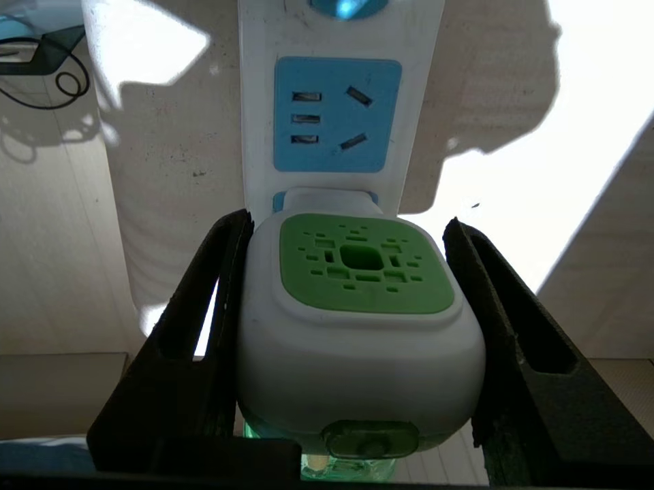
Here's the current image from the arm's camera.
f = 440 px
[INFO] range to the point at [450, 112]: 159 millimetres
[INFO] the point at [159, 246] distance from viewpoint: 183 millimetres
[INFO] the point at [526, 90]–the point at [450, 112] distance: 27 millimetres
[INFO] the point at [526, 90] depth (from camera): 157 millimetres
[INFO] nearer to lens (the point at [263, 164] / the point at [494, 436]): the point at [494, 436]
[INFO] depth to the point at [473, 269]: 96 millimetres
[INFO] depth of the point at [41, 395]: 1375 millimetres
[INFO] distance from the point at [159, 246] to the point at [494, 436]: 149 millimetres
